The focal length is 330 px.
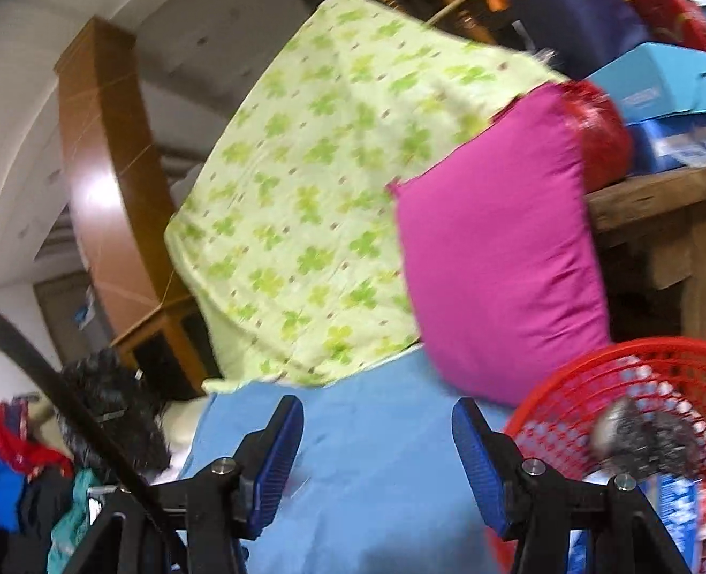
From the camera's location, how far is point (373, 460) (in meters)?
0.452

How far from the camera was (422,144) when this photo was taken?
0.709 metres

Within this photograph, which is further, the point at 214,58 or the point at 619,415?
the point at 214,58

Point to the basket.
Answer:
(690, 366)

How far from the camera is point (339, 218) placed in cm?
115.5

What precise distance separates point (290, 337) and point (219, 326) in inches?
16.64

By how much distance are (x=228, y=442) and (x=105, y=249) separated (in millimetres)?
1068

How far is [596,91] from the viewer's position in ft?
0.961

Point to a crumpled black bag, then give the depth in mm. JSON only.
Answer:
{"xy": [642, 438], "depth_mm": 172}

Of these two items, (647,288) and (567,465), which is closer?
(567,465)

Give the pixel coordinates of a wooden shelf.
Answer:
[690, 189]

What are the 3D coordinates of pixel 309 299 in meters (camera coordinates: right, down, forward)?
(-0.158, 0.042, 1.168)

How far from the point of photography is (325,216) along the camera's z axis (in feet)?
3.824

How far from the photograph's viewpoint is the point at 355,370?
0.944 m

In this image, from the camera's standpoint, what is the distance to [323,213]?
1.167 m

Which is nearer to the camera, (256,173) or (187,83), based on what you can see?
(256,173)

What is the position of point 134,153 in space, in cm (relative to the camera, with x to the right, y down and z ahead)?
(-107.7, -67.1, 124.5)

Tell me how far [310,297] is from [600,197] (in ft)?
3.268

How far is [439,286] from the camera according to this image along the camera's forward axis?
1.466 ft

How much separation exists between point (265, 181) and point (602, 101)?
3.753ft
